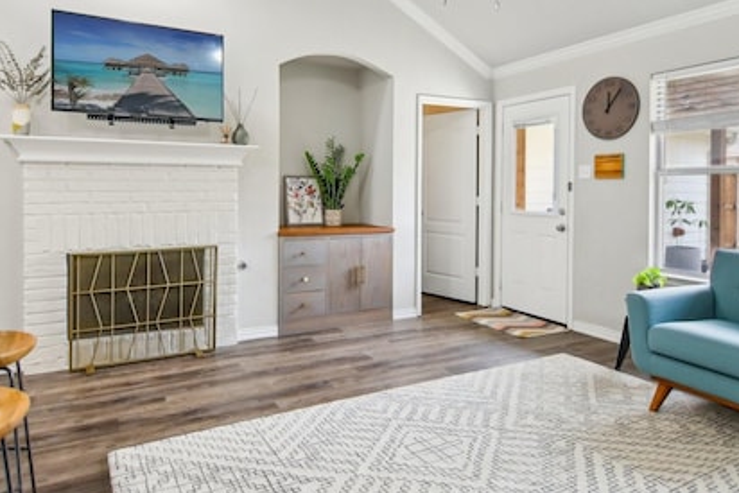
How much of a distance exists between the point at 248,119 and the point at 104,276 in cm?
158

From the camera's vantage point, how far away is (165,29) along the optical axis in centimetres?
360

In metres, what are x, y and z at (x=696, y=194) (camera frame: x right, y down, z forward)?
(2.38, -0.40, 3.94)

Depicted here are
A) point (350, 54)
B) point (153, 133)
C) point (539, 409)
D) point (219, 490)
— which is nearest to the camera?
point (219, 490)

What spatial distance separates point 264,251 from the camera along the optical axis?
4.30 meters

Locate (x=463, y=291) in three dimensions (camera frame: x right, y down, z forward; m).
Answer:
(0.99, 0.45, 5.71)

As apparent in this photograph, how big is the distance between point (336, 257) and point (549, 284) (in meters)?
1.96

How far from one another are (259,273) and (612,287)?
286cm

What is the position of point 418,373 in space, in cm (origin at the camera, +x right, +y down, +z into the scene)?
(32, 82, 358)

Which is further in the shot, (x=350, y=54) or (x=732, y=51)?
(x=350, y=54)

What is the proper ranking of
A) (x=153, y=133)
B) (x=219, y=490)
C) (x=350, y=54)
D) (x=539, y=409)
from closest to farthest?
(x=219, y=490), (x=539, y=409), (x=153, y=133), (x=350, y=54)

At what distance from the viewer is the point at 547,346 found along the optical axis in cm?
424

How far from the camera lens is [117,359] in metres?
3.64

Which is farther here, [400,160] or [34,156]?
[400,160]

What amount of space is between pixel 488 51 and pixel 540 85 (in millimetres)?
606

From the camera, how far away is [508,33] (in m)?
4.63

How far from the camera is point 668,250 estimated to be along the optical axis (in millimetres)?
4141

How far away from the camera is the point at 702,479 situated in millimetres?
2387

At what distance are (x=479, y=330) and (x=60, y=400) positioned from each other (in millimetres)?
3168

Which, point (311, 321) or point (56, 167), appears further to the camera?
point (311, 321)

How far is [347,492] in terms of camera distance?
7.26 ft

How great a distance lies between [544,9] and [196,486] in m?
4.10

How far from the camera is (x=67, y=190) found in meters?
3.40
